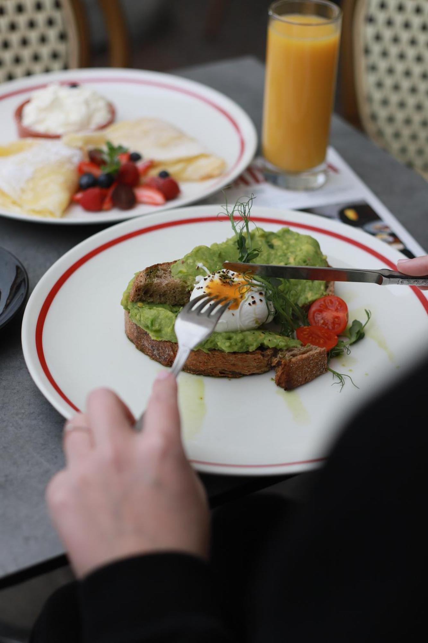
the silver fork near (194, 329) measured width: 21 mm
the avocado toast near (235, 343) width: 96 mm
line length the slice of sourdough bread near (215, 359) to the white crepe near (157, 148): 303 mm
viewer distance to the green herb garnish near (268, 285): 604 mm
the slice of sourdough bread near (215, 359) z distance from camera: 582 mm
